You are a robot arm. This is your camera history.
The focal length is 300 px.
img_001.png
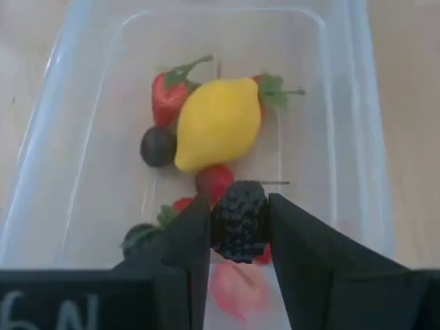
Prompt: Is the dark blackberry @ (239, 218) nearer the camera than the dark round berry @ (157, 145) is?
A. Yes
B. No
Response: A

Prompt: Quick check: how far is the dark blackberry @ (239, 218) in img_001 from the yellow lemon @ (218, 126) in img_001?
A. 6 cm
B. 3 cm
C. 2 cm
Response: A

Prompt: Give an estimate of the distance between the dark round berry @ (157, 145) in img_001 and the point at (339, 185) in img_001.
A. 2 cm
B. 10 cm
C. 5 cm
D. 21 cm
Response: B

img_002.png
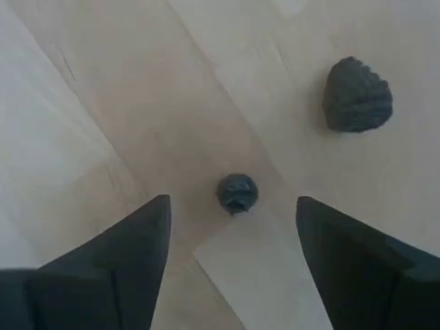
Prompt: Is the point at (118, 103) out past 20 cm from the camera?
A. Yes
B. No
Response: B

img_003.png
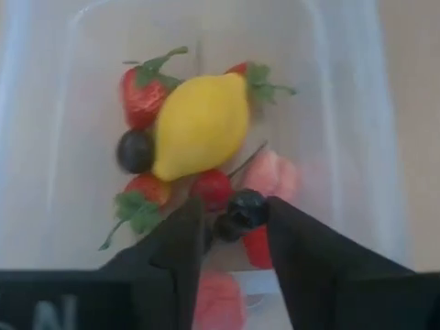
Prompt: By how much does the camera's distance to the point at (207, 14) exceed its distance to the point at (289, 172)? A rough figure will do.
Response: 3 cm

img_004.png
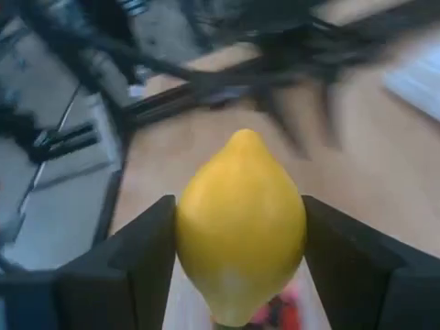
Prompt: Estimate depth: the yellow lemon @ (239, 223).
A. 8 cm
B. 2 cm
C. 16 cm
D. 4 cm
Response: A

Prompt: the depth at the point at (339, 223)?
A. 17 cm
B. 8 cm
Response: B

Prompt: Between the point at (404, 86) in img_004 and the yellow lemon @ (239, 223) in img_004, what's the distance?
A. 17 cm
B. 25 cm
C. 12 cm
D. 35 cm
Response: D

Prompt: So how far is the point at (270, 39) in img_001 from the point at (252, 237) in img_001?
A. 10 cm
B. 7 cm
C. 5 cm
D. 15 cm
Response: D

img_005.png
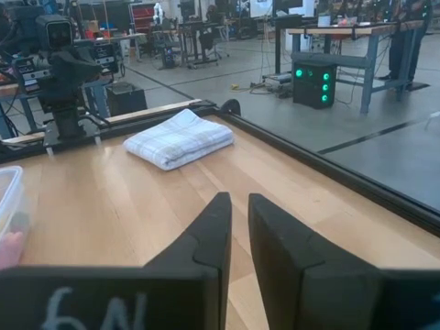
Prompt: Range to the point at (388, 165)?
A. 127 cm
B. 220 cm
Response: B

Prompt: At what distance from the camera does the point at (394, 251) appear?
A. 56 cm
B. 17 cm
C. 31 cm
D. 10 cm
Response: C

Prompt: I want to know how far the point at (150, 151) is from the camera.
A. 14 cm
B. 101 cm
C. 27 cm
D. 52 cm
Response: D

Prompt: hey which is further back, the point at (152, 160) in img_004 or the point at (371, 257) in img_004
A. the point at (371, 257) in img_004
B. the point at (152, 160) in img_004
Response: B

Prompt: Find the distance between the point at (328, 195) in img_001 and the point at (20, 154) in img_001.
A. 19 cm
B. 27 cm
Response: A

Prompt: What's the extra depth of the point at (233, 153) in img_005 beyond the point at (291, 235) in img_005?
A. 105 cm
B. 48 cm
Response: B

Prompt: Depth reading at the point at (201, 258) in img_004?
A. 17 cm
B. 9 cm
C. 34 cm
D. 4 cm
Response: B

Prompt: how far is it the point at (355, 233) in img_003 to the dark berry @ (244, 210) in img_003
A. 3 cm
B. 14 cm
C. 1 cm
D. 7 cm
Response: D

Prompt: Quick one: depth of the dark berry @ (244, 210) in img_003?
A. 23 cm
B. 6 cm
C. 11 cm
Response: C

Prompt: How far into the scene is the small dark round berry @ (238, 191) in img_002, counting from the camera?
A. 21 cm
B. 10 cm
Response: B

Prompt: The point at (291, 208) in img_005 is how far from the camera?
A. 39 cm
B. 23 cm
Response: A

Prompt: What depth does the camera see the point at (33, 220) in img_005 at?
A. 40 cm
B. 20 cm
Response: A

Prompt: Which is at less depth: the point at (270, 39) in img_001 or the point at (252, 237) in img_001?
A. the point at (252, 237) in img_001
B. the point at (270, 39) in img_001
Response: A

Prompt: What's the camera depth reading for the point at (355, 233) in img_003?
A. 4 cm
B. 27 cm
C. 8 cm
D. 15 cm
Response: D

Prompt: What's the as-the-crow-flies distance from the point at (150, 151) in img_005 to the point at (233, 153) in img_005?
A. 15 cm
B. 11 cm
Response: A

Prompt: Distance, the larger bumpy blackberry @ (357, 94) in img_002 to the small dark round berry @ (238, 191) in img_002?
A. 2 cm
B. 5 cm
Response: B

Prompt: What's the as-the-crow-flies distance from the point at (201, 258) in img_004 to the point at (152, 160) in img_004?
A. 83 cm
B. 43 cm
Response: B

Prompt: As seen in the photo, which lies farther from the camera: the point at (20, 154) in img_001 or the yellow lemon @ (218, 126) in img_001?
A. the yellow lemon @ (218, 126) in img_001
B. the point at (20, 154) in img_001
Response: B

